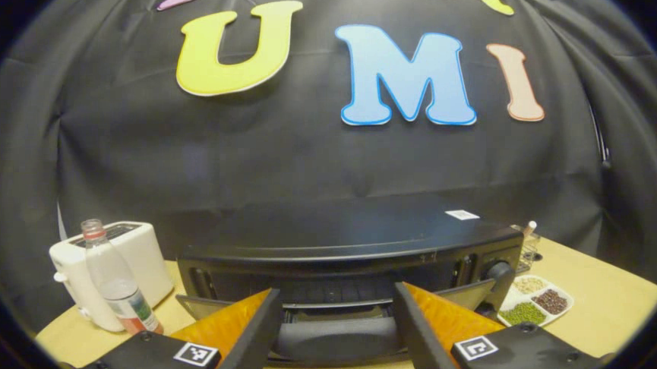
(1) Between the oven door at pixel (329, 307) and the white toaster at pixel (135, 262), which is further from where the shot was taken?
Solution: white toaster
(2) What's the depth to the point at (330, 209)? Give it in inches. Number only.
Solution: 14.2
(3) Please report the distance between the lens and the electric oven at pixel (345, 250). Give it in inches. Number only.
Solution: 8.0
